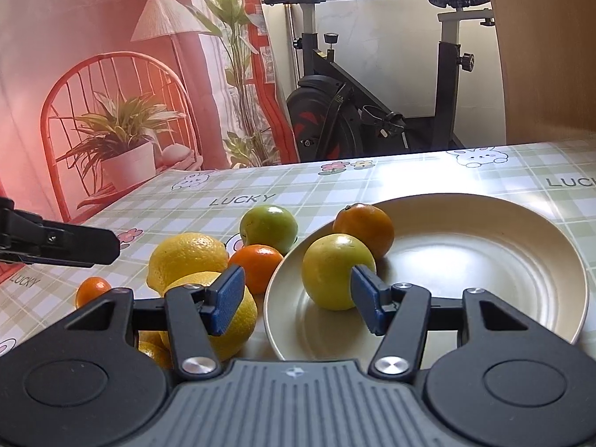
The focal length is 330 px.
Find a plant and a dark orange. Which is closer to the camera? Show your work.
Plant: pixel (120, 137), depth: about 67.7 cm
Dark orange: pixel (364, 223), depth: about 21.5 cm
Comparison: 21.5 < 67.7
Answer: dark orange
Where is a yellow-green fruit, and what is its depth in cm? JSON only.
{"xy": [334, 269], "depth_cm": 18.0}
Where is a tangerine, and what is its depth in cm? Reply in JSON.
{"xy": [257, 260], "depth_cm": 22.2}
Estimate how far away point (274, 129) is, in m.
1.188
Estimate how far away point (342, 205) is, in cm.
33.0
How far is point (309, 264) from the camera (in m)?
0.188
